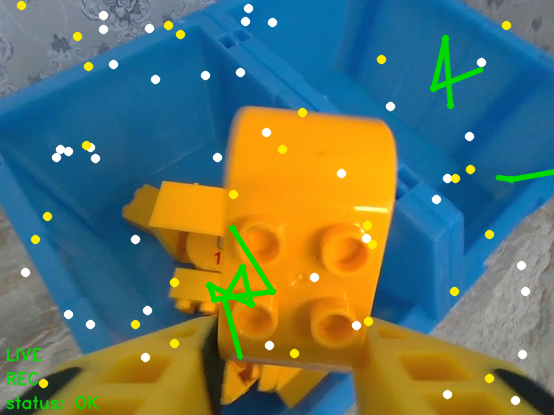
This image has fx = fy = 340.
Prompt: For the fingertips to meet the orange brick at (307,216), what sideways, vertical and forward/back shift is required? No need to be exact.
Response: right by 0 centimetres, up by 4 centimetres and back by 1 centimetre

